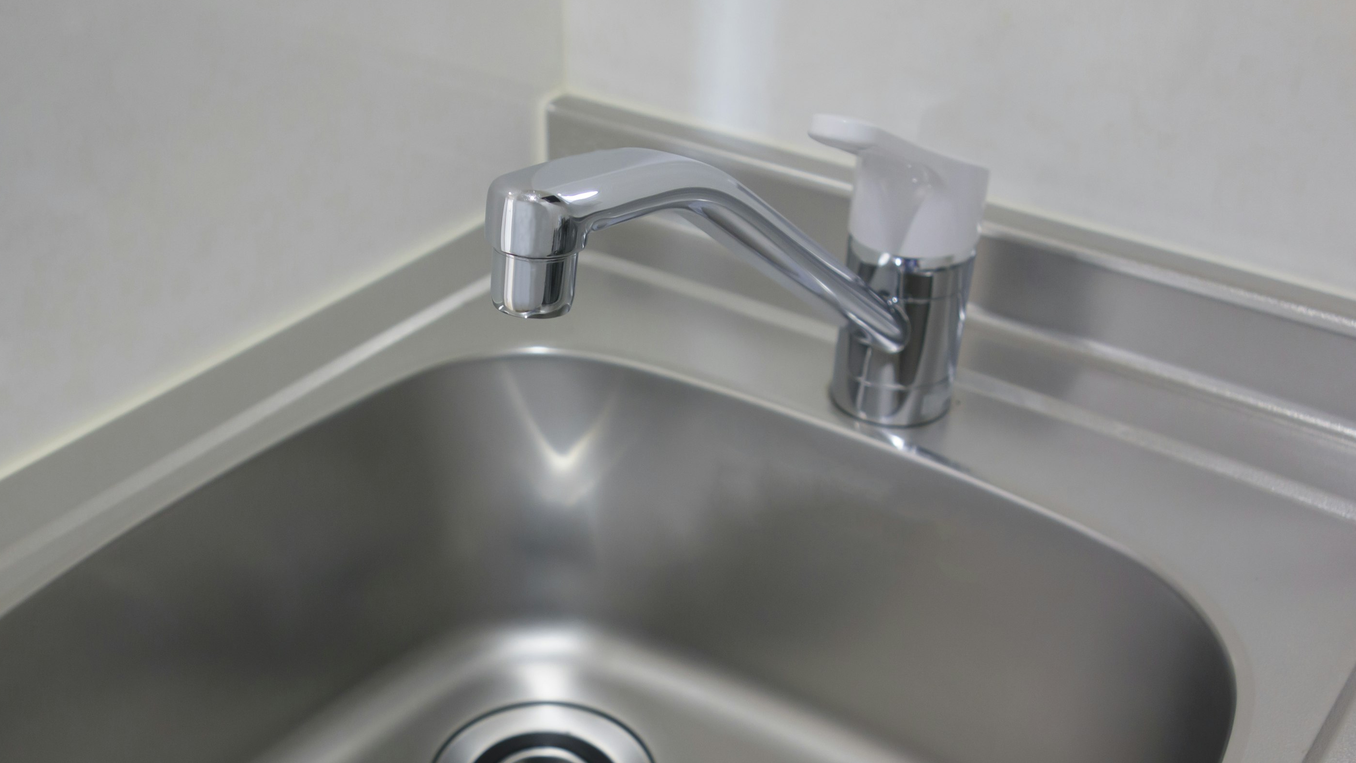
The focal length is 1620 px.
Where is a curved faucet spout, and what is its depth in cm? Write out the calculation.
Location: (640, 189)
Opposite edges: (488, 203), (907, 318)
Size in pixels = sqrt((907 - 488)**2 + (318 - 203)**2) = 434 px
Actual size ~ 15.6 cm
Distance from the camera = focal length * actual size / size in pixels = 1620 * 15.6 / 434 = 58.2 cm
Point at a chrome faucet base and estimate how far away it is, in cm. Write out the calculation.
Location: (924, 350)
Opposite edges: (879, 424), (929, 261)
Size in pixels = sqrt((929 - 879)**2 + (424 - 261)**2) = 170 px
Actual size ~ 7.6 cm
Distance from the camera = focal length * actual size / size in pixels = 1620 * 7.6 / 170 = 72.4 cm
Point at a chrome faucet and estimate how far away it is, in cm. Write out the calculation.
Location: (866, 296)
Opposite edges: (488, 200), (967, 289)
Size in pixels = sqrt((967 - 488)**2 + (289 - 200)**2) = 487 px
Actual size ~ 20.0 cm
Distance from the camera = focal length * actual size / size in pixels = 1620 * 20.0 / 487 = 66.5 cm
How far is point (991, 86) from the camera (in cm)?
73.3
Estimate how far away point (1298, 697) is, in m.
0.607
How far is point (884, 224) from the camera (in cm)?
68.6
